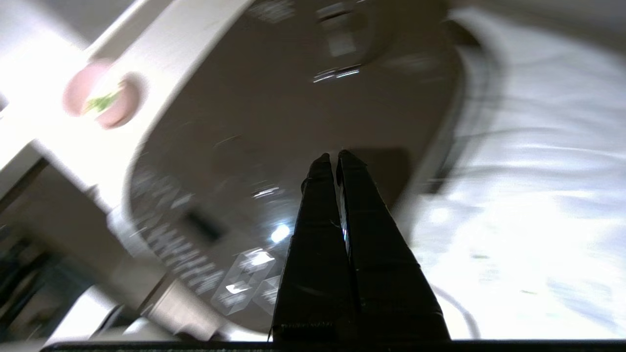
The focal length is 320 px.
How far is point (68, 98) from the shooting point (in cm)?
61.9

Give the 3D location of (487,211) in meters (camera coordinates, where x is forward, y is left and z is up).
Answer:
(0.385, -0.213, -0.041)

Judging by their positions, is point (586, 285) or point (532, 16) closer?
point (586, 285)

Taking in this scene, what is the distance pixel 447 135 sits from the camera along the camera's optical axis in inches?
9.00

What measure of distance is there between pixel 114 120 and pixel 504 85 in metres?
0.639

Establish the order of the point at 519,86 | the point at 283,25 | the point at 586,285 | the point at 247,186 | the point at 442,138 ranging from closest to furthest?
the point at 442,138
the point at 247,186
the point at 283,25
the point at 586,285
the point at 519,86

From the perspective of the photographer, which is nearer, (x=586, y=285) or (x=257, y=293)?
(x=257, y=293)

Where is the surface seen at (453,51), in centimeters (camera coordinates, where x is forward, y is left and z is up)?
(23.8, -10.6, 9.7)

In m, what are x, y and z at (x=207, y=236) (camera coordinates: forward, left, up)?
(0.250, 0.085, -0.046)

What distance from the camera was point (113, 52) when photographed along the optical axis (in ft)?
1.990

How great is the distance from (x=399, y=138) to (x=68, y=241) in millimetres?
896

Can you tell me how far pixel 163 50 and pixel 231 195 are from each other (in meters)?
0.501

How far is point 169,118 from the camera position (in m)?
0.296

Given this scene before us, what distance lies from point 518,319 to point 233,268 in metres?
0.322

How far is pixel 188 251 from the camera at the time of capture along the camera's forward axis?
251 mm

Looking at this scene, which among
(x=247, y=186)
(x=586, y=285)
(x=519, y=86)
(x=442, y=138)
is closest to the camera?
(x=442, y=138)

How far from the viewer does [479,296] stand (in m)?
0.361

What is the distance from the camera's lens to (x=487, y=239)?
1.238 ft

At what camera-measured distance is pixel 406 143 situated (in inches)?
8.99

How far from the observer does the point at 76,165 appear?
556 millimetres

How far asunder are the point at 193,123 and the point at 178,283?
0.138 meters

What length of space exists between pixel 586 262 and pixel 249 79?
41.6cm

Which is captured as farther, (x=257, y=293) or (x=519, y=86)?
(x=519, y=86)
